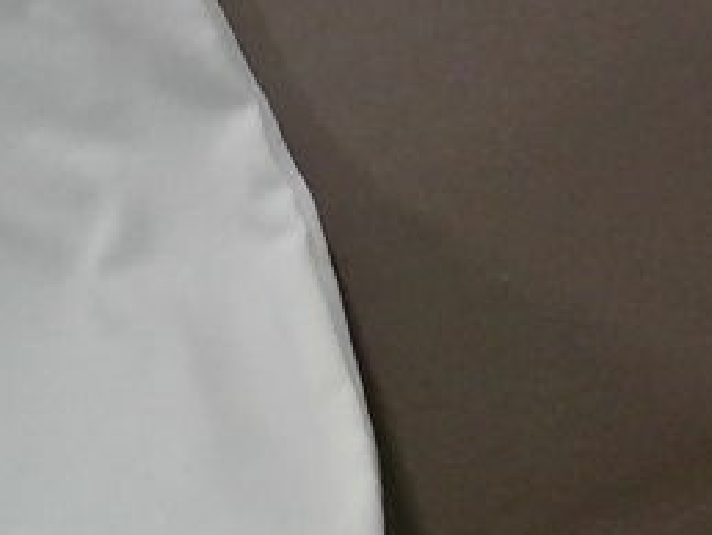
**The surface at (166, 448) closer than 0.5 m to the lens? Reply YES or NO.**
YES

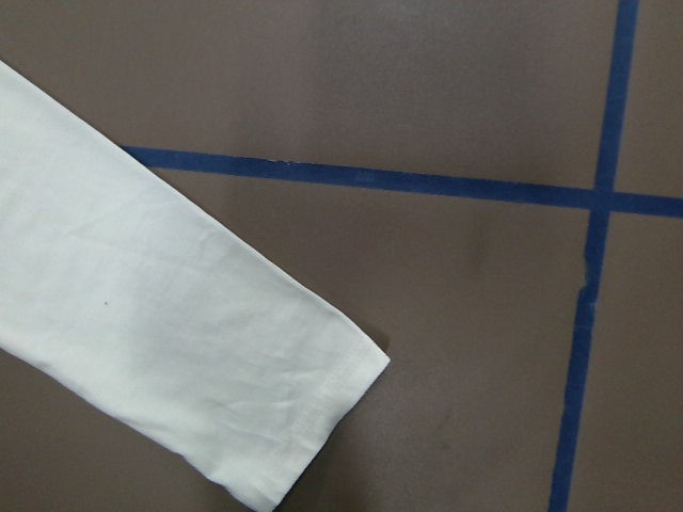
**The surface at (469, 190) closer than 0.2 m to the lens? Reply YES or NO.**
NO

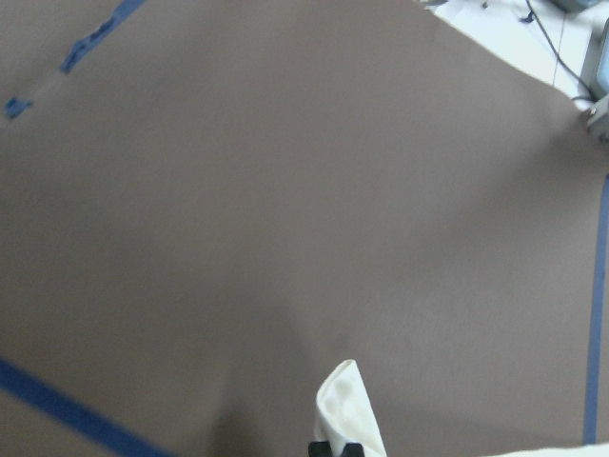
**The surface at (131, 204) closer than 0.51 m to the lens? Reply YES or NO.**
YES

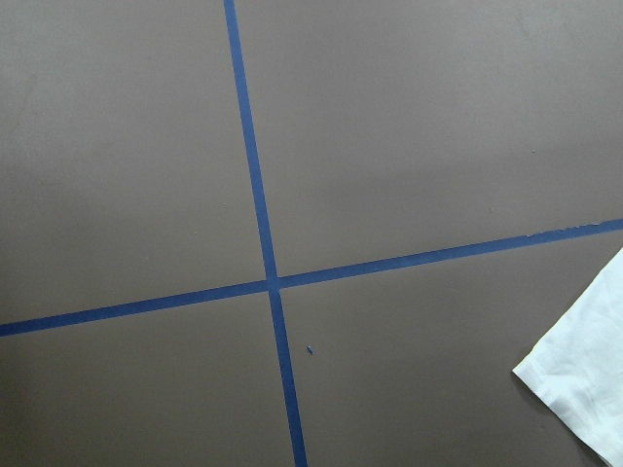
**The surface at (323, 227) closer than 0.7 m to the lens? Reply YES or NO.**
YES

